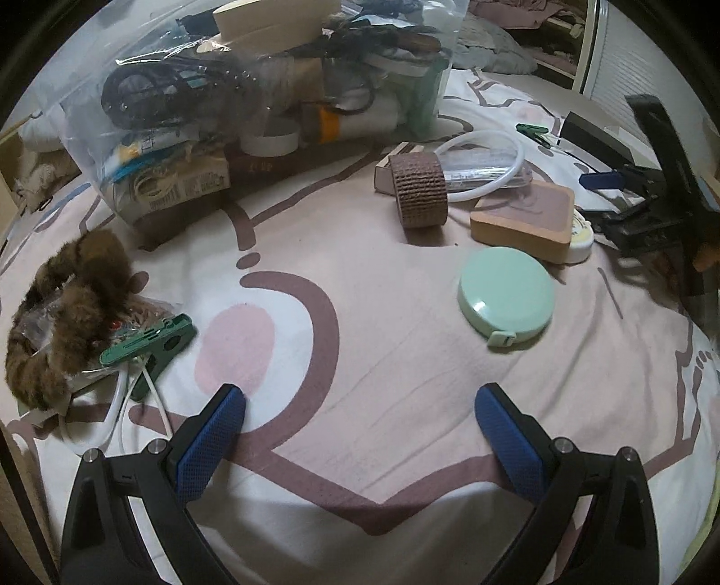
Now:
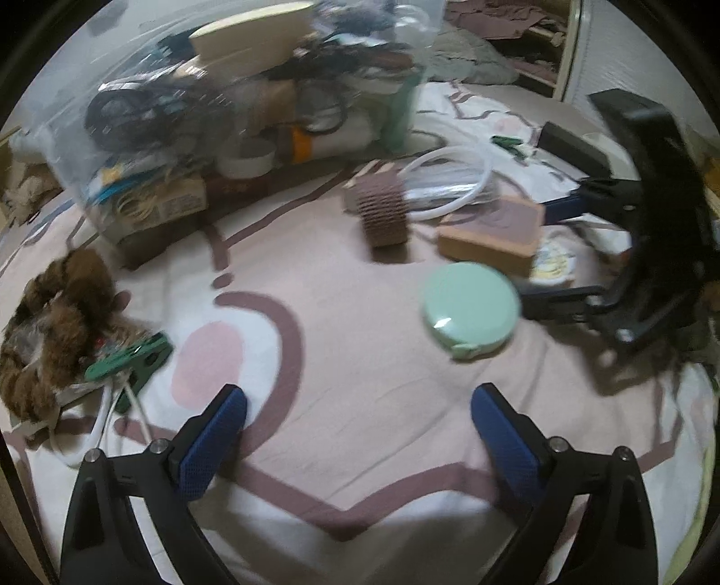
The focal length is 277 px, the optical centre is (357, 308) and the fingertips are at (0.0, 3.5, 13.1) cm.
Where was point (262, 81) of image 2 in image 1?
[288, 59]
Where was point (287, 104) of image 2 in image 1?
[314, 82]
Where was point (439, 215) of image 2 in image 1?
[473, 197]
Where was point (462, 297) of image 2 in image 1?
[498, 282]
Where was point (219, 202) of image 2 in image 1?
[242, 181]
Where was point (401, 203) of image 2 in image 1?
[441, 182]
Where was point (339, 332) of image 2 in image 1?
[374, 316]
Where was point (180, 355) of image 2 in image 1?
[204, 339]
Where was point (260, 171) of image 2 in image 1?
[286, 150]
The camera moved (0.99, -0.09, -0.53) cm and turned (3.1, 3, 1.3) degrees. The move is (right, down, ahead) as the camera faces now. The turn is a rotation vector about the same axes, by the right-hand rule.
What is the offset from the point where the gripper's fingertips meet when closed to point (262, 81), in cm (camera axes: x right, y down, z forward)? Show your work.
Match in image 1: (288, 59)
Lens distortion: too large to triangulate
Depth ~ 13.5 cm
Right of the camera ~ -6.6 cm
Down from the camera ~ -15.7 cm
From the fingertips = (right, down, depth) - fingertips = (-6.6, -15.7, 13.5) - (0.0, 3.5, 13.1) = (-6.6, -19.2, 0.4) cm
If I closed now, would that point be between the fingertips? no
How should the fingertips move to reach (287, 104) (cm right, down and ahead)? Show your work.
Match in image 1: (314, 82)
Lens distortion: too large to triangulate
Depth ~ 16.0 cm
Right of the camera ~ -5.2 cm
Down from the camera ~ -15.1 cm
From the fingertips = (right, down, depth) - fingertips = (-5.2, -15.1, 16.0) - (0.0, 3.5, 13.1) = (-5.2, -18.6, 2.9) cm
If I closed now, would that point be between the fingertips? no
